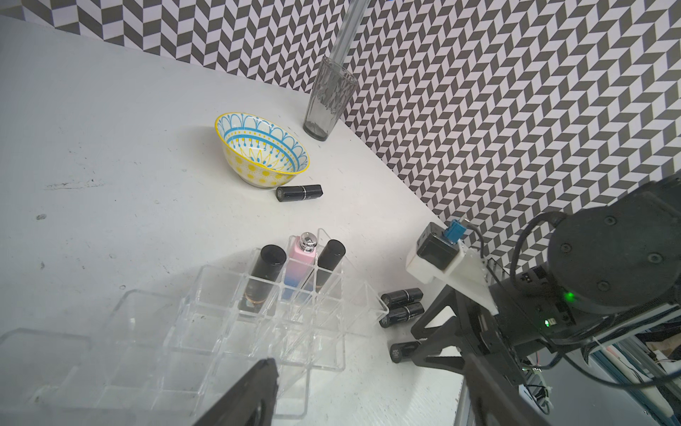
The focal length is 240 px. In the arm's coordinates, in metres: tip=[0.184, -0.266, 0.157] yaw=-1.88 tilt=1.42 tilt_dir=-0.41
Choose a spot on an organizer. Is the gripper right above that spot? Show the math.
Organizer: at (206, 313)
Spot straight below the gripper: below the image
Gap right in the image ≈ -0.075 m
Gap up in the image ≈ 0.079 m
Image right, in the arm's axes = (cos(yaw), sin(yaw)) = (cos(-1.88), sin(-1.88)) = (-0.304, -0.953)
Image up, in the arm's axes = (-sin(yaw), cos(yaw)) = (0.953, -0.304)
Move = gap right × image right + gap up × image up = -0.075 × (-0.304, -0.953) + 0.079 × (0.953, -0.304) = (0.098, 0.047) m
Target = tip + move = (0.184, -0.266) + (0.098, 0.047) = (0.282, -0.219) m
Distance to move = √(0.098² + 0.047²) = 0.109 m
Lined up (within 0.02 m)? 0.109 ≥ 0.02, so no
